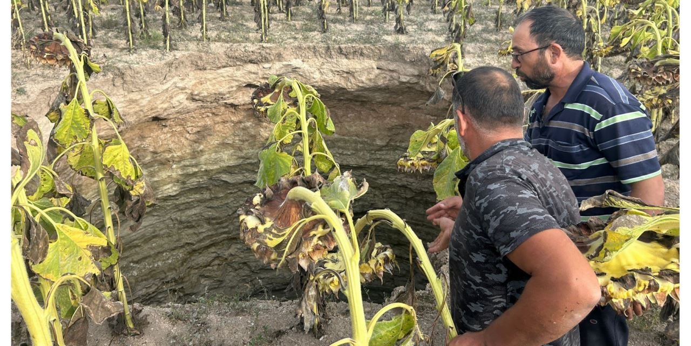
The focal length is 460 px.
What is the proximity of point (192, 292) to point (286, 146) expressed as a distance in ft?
9.01

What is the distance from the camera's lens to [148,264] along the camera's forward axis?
6445 mm

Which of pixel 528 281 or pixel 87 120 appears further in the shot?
pixel 87 120

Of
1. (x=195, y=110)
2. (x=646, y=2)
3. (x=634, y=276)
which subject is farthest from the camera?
(x=195, y=110)

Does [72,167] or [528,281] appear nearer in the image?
[528,281]

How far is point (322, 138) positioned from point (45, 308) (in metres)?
1.87

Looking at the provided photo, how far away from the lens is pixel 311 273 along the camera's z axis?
2.53 meters

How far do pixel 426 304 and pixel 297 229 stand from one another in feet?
9.13

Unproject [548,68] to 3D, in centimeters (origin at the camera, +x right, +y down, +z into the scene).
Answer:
(103, -53, 231)

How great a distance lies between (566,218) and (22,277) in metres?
1.76

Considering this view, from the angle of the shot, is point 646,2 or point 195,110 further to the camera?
point 195,110

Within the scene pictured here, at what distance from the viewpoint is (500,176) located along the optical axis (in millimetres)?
1396

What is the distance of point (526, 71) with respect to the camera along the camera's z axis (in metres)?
2.35

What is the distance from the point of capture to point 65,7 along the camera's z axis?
7.56 metres

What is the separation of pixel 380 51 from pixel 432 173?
6.24 feet

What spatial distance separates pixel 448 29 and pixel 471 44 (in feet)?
1.50

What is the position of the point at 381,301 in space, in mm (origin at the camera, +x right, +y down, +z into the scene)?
(568, 2008, 7133)

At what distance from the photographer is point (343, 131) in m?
7.09

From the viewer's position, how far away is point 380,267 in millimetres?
2221

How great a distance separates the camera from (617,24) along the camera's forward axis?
9.23 meters

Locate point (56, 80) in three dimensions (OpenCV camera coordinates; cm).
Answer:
(-336, -107, 533)

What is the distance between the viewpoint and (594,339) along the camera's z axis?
2.01 meters

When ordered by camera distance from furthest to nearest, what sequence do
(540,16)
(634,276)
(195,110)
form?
1. (195,110)
2. (540,16)
3. (634,276)
